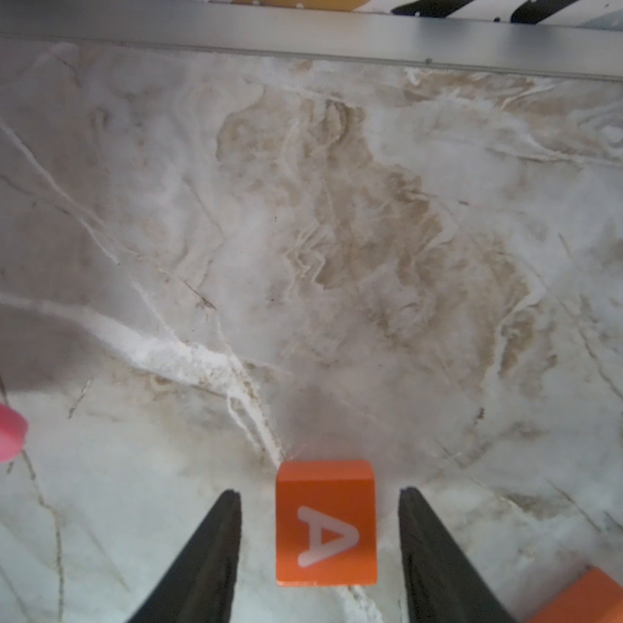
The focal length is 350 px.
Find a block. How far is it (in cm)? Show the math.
Position in the image: (326, 491)
Edges: (275, 524), (375, 522)
Span in pixels = sqrt((375 - 275)^2 + (524 - 522)^2) = 100 px
Real span ≈ 3.0 cm
Distance from the camera = focal length * real span / span in pixels = 350 * 3.0 / 100 = 10.5 cm
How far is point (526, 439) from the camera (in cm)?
11.8
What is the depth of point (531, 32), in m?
0.151
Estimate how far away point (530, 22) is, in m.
0.152
